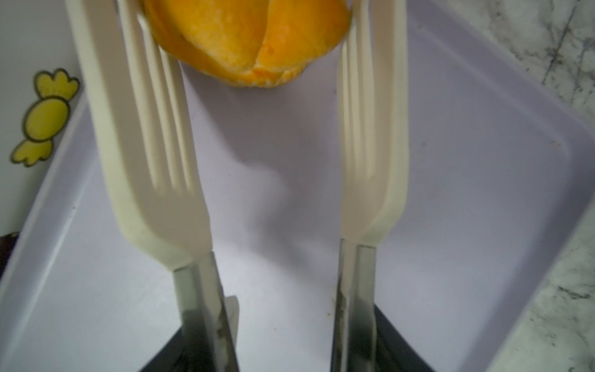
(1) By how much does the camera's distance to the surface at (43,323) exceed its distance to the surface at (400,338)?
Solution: Around 1.7 inches
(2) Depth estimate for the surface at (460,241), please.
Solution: Around 5.1 inches
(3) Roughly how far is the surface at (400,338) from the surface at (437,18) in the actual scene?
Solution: Around 5.6 inches
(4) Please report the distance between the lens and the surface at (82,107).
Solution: Around 3.8 inches
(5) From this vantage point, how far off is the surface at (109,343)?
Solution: Around 4.6 inches
